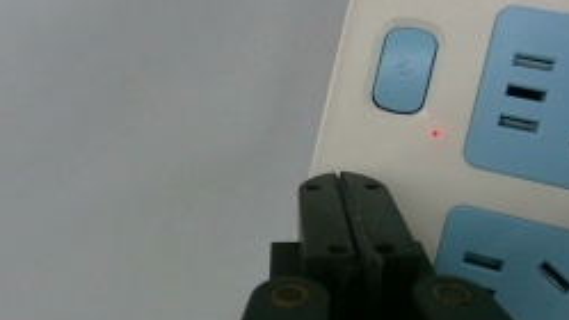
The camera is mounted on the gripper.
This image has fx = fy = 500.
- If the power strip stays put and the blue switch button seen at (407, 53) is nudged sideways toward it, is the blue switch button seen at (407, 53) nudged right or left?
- right
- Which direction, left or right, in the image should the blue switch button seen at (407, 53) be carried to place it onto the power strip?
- right
